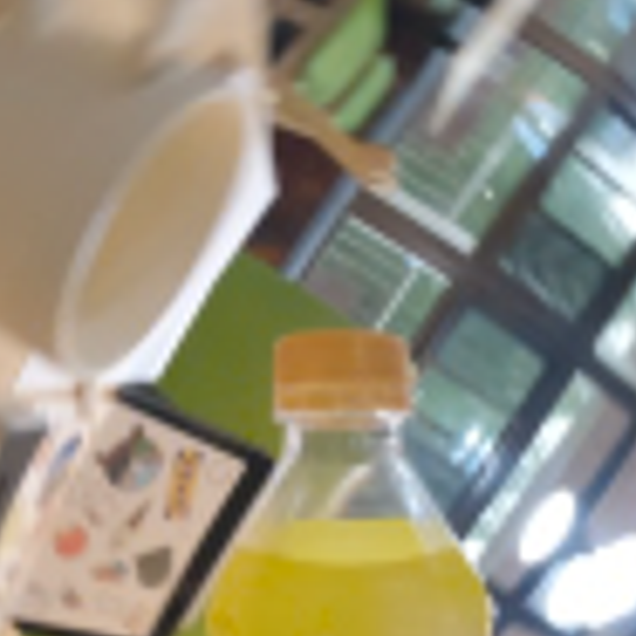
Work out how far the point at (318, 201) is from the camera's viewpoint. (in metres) 2.872 m.
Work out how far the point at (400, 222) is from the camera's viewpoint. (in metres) 3.015 m.
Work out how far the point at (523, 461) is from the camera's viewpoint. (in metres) 2.965 m.
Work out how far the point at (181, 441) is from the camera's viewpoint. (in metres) 0.505 m.
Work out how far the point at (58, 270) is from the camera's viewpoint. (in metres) 0.111 m.
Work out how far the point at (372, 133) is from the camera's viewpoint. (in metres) 2.777 m.
